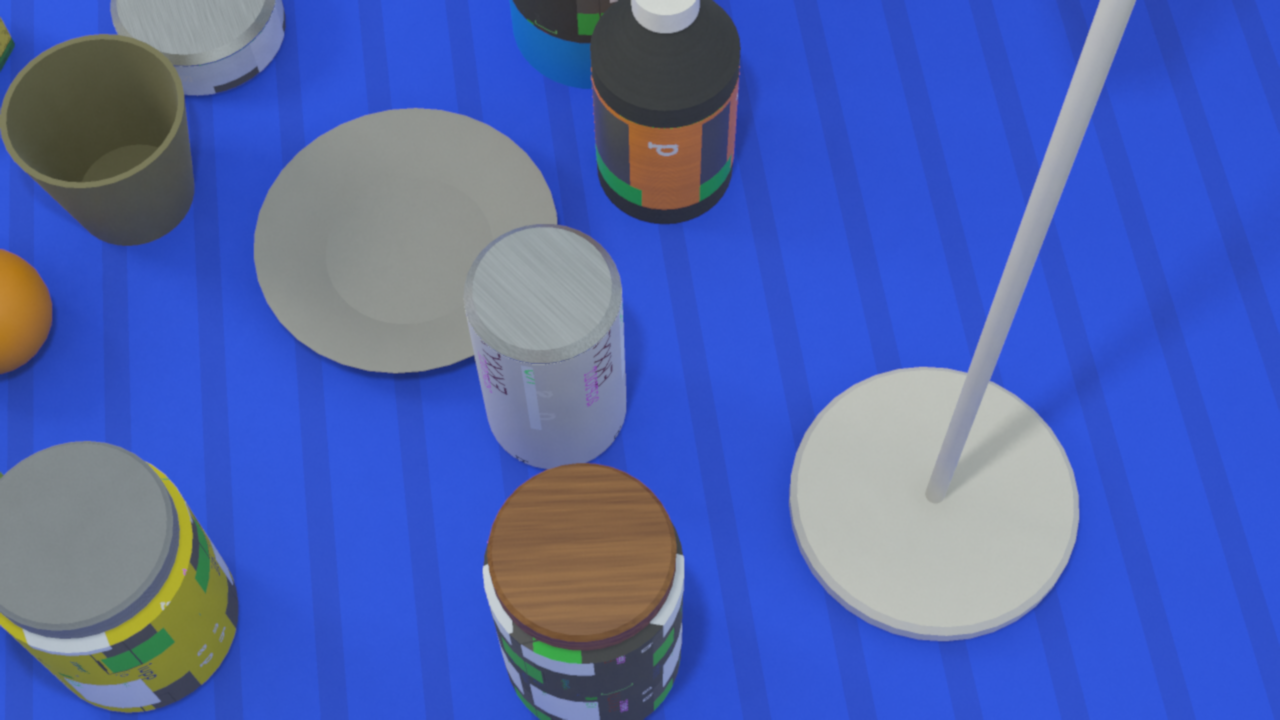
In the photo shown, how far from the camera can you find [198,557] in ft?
2.431

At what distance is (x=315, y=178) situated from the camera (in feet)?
2.962

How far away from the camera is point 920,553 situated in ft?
2.665

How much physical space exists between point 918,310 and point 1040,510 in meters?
0.120

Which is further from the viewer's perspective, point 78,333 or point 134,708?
point 78,333

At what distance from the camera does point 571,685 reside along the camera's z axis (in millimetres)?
716

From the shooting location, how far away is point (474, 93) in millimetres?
940

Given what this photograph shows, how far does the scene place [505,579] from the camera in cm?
68.2

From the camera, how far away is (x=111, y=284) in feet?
2.928

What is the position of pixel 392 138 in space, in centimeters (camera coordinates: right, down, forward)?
(-12.5, -11.2, 91.3)

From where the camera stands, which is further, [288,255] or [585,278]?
[288,255]

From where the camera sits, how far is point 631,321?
0.881 metres

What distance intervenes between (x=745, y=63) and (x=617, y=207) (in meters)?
0.110

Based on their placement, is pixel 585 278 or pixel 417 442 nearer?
pixel 585 278

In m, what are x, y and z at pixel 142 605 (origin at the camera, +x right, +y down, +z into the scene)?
(-0.195, 0.096, 0.710)

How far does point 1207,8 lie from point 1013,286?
15.70 inches

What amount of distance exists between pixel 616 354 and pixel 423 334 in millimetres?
131
